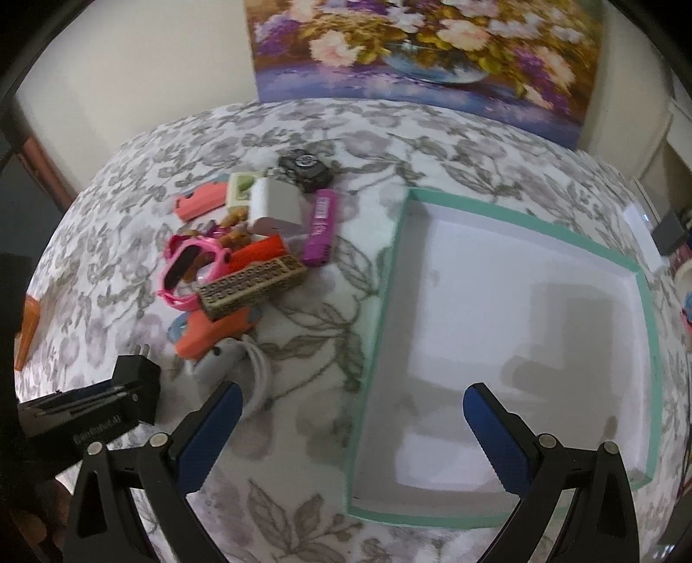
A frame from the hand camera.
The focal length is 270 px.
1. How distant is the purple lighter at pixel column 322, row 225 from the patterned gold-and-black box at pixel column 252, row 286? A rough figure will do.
0.08 m
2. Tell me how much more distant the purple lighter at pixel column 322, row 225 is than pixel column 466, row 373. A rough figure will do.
0.05 m
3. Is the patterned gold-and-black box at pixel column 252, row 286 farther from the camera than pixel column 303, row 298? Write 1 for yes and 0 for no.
0
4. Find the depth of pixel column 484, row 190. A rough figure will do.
0.24 m
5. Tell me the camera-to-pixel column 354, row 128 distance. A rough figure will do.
0.29 m
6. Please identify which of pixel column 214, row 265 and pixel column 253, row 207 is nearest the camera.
pixel column 214, row 265
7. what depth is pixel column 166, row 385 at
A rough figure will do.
0.17 m
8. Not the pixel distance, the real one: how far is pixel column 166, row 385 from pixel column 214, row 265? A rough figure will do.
0.11 m
